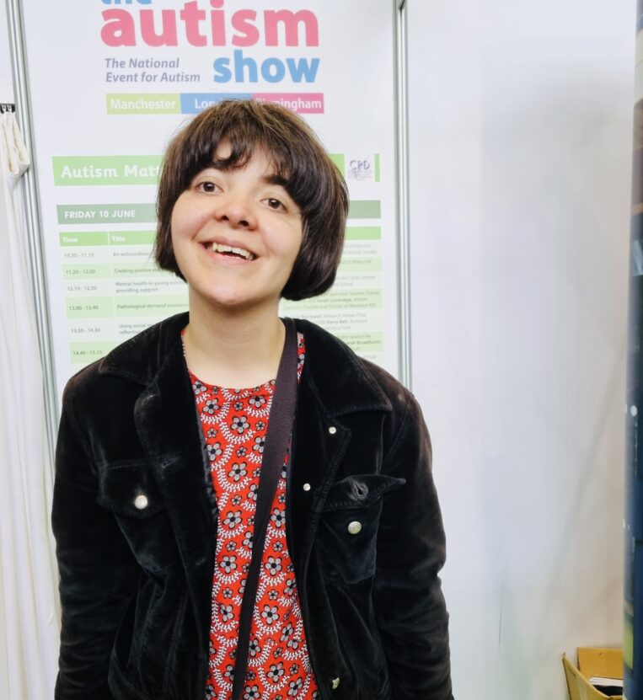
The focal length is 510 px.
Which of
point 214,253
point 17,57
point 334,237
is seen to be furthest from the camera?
point 17,57

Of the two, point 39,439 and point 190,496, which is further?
point 39,439

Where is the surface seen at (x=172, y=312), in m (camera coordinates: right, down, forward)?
(-0.45, -0.11, 1.55)

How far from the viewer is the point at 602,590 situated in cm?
161

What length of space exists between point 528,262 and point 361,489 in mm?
1010

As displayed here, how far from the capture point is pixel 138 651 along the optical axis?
81 centimetres

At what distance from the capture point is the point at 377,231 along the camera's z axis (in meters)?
1.54

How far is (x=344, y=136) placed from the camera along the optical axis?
58.7 inches

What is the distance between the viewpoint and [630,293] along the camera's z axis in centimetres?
85

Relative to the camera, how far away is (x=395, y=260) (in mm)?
1545

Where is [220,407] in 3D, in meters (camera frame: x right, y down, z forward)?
(-0.16, 0.09, 0.81)

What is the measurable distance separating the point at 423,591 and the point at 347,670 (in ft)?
0.59

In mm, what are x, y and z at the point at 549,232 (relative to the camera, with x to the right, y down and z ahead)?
(672, -347, 1493)

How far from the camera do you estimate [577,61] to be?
4.73 ft

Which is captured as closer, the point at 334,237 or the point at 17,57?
the point at 334,237

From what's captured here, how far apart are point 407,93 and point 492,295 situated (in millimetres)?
641

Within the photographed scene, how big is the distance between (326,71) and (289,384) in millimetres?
1075

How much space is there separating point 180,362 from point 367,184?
0.95 m

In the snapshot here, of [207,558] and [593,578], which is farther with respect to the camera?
[593,578]

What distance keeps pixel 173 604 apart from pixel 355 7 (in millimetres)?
1569

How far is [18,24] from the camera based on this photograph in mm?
1393

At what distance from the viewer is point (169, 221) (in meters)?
0.85

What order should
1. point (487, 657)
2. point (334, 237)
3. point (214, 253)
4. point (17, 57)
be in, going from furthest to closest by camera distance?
point (487, 657) > point (17, 57) > point (334, 237) > point (214, 253)
